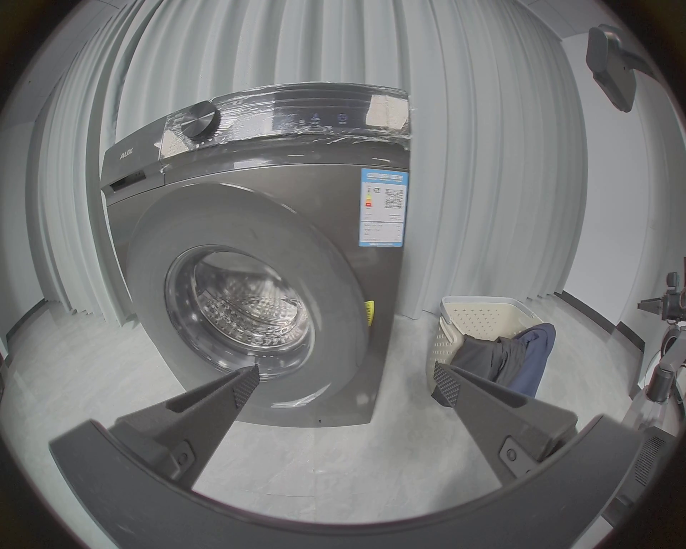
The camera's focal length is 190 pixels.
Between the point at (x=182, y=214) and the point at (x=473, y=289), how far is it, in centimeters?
~131.3 cm.
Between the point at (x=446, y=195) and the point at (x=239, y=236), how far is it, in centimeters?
~95.9 cm.
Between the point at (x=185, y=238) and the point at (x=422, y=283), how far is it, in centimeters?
~98.0 cm.
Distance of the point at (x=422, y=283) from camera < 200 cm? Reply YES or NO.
YES.
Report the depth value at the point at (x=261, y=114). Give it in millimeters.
~182 mm.
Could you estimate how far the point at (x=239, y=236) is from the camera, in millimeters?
~227 mm.
